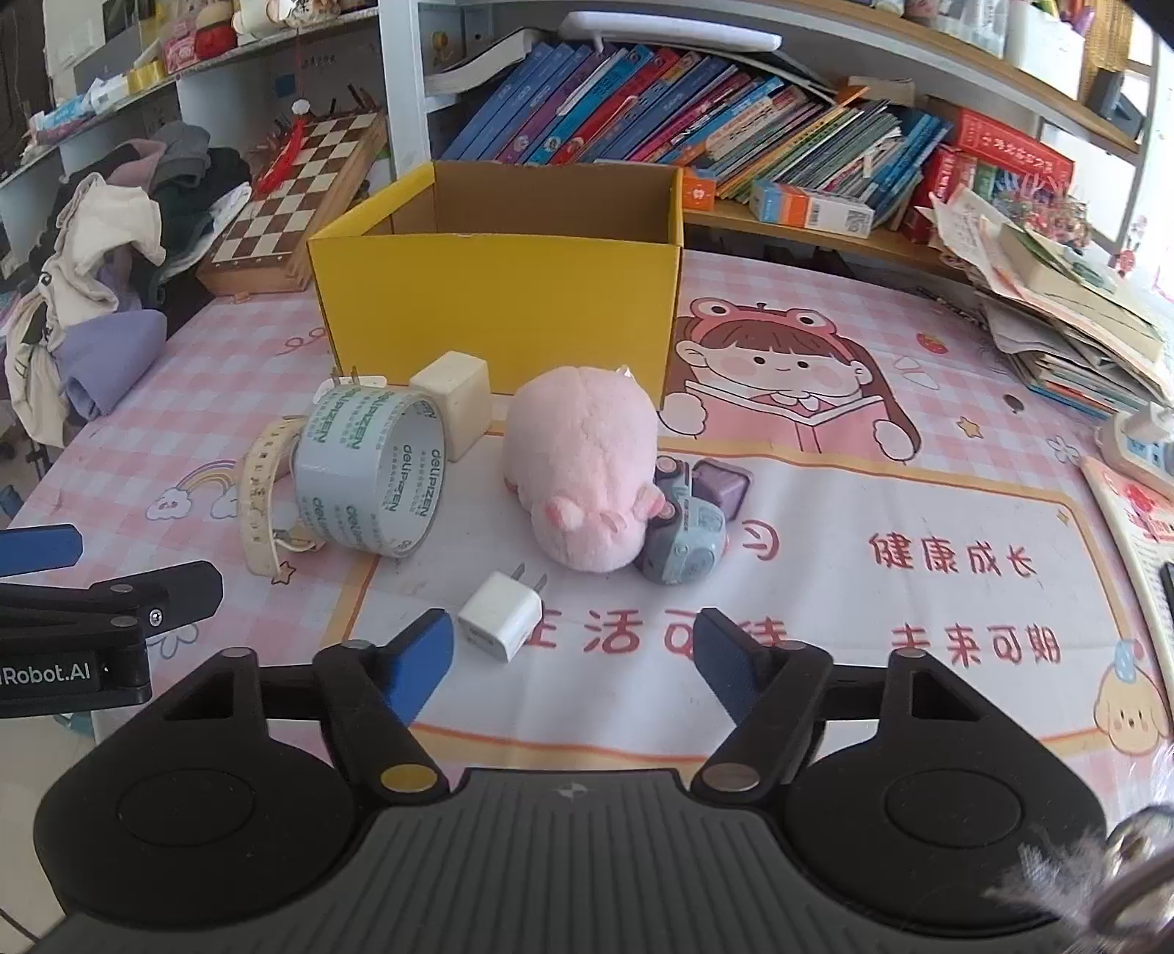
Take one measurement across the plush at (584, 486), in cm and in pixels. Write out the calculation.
Real size ≈ 10.2 cm
Endpoints: (571, 366), (595, 573)
Size in pixels = √((595 − 571)² + (573 − 366)²) = 208 px
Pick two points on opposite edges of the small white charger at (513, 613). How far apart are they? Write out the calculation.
Real size ≈ 3.0 cm
Endpoints: (479, 587), (534, 628)
Size in pixels = √((534 − 479)² + (628 − 587)²) = 69 px
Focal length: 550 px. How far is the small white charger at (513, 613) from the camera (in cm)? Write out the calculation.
Depth = focal length × real size ÷ size in pixels = 550 × 3.0 ÷ 69 = 23.9 cm
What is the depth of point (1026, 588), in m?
0.26
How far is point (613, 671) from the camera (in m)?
0.24
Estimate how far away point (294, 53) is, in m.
0.65
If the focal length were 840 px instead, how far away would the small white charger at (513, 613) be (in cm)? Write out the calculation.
Depth = focal length × real size ÷ size in pixels = 840 × 3.0 ÷ 69 = 36.5 cm
